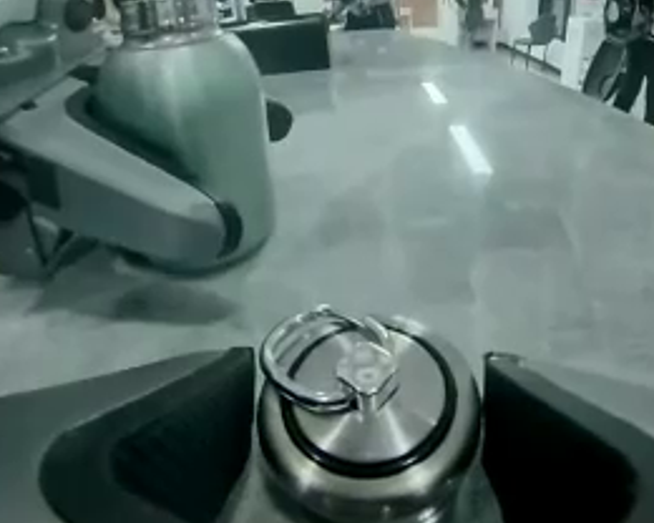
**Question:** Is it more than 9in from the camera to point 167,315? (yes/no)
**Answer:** No.

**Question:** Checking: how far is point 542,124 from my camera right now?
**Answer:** 11.1in.

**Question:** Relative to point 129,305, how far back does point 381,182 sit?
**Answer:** 2.6in.

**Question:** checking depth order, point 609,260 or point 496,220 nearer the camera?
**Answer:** Point 609,260.

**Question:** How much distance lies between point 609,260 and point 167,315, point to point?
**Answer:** 7.7in.

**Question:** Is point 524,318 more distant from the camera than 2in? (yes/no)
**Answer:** Yes.

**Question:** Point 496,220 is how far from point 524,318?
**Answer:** 2.6in.

